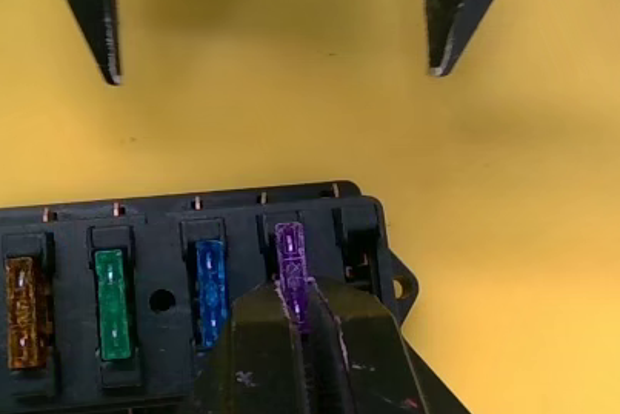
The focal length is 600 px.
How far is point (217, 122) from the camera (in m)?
0.151
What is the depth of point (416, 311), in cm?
14.8
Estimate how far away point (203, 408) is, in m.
0.068
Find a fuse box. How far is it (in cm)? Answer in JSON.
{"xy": [63, 323], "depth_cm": 11.8}
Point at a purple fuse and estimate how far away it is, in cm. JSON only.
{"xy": [290, 233], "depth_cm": 11.7}
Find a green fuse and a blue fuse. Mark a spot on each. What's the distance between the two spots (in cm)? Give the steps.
Green fuse: at (111, 287), depth ≈ 11.6 cm
Blue fuse: at (210, 251), depth ≈ 11.9 cm
Offset in the image plane ≈ 2.0 cm
Depth offset = 11.9 - 11.6 = 0.3 cm
Straight-line distance = √(offset in the image plane² + depth offset²) = √(2.0² + 0.3²) = 2.0 cm
